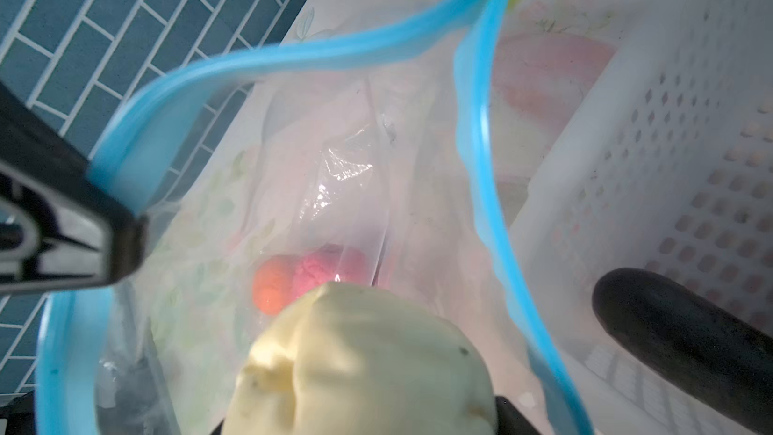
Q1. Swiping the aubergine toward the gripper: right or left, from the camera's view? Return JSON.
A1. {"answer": "left"}

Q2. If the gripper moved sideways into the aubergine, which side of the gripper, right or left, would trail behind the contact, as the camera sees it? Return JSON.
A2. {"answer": "left"}

